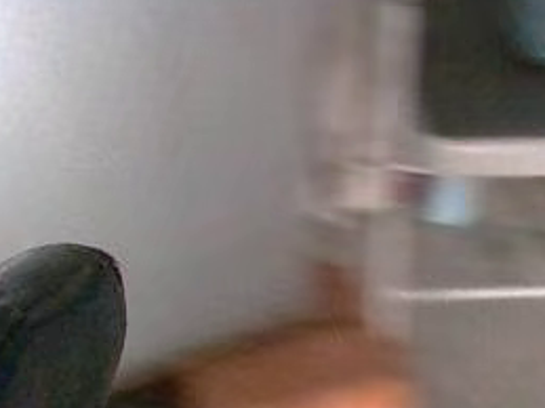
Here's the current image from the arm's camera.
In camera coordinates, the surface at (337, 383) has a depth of 837 mm.
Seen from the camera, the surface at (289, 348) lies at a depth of 873 mm.
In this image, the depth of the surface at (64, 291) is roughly 85 mm.
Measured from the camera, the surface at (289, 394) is 830 mm away.
